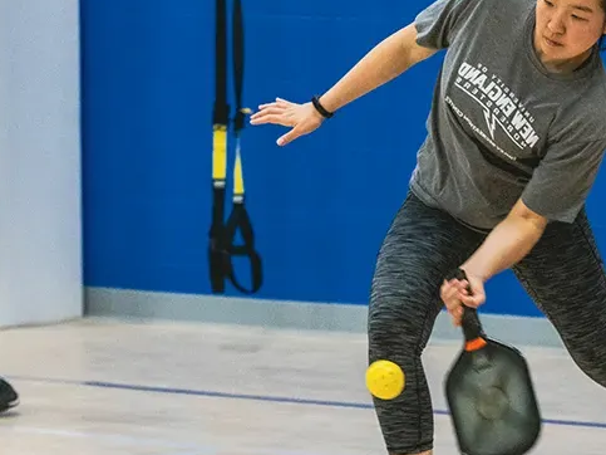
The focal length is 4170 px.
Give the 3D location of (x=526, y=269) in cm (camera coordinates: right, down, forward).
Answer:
(51, 10, 957)

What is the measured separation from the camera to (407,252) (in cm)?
928

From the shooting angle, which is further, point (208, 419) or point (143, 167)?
point (143, 167)

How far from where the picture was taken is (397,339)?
903 centimetres

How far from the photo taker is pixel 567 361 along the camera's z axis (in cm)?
1438

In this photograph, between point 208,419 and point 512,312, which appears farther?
point 512,312

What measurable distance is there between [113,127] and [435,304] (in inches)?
278

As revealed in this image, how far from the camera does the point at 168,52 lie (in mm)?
15939

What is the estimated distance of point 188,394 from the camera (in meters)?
13.3

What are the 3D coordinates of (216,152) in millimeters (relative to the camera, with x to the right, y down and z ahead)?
(-307, -264, 14779)

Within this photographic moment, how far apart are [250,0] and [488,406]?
672cm

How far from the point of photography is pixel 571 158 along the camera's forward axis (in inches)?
353

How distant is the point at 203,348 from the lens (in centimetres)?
1499

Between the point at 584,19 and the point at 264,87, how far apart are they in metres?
6.88

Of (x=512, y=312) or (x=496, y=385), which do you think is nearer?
(x=496, y=385)

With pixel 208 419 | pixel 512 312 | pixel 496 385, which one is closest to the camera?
pixel 496 385

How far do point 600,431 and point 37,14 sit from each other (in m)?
4.36

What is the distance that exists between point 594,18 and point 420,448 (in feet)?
3.43

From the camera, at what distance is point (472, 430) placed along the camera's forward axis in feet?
29.5

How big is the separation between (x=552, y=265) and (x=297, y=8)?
6.04m

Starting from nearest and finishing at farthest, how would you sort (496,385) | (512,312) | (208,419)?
(496,385), (208,419), (512,312)

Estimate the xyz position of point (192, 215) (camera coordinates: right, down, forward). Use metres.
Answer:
(-0.42, -0.05, 15.92)

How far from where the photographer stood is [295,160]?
15.6 m
